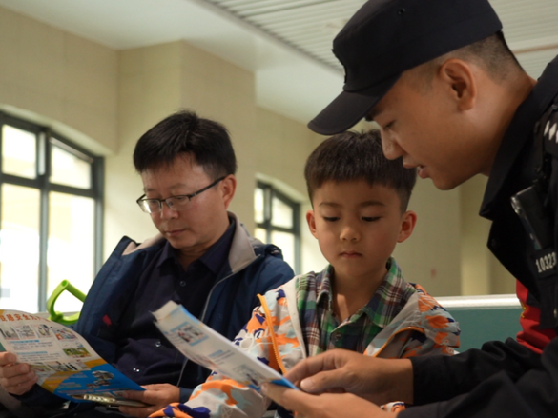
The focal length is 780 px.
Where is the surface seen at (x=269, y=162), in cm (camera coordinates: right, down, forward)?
(-16, -81, 1368)

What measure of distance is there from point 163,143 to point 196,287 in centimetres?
49

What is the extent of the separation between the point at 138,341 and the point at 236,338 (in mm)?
533

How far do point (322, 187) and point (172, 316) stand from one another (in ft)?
3.14

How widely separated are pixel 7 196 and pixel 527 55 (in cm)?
716

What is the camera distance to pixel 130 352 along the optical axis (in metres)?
2.47

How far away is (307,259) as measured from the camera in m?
14.7

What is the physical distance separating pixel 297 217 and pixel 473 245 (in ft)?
18.9

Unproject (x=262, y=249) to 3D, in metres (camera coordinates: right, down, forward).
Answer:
(-0.05, 0.13, 2.57)

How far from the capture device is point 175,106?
10.2 meters

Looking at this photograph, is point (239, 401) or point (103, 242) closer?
point (239, 401)

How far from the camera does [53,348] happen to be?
1.92 metres

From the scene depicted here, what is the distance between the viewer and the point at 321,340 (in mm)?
2003

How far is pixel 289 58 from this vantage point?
443 inches

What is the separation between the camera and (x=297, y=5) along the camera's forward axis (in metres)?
9.23

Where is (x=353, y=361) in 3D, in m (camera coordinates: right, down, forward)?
(0.15, 0.30, 1.55)

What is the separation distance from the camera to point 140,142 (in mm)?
2674

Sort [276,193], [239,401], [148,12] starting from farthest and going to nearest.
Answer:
[276,193]
[148,12]
[239,401]

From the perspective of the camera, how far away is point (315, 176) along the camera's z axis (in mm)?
2137

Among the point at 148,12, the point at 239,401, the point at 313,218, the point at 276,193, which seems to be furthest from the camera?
the point at 276,193

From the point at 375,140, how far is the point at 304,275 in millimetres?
419

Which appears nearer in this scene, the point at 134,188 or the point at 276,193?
the point at 134,188

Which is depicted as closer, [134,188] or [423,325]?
[423,325]
